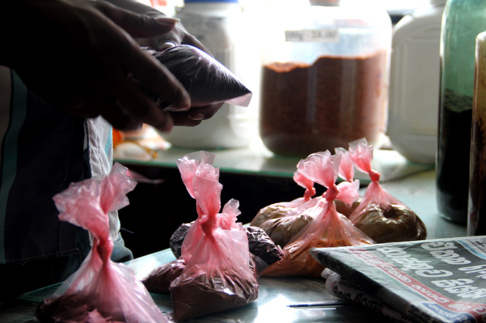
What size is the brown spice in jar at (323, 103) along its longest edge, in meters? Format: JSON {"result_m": 0.229}
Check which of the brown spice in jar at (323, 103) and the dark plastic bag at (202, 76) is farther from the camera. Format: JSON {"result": "brown spice in jar"}
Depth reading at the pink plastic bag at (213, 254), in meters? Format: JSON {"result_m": 0.696}
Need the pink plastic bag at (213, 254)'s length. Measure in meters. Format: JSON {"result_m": 0.132}
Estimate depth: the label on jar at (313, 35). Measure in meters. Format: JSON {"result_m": 1.334}
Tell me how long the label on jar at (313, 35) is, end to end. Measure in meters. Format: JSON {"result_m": 0.093}
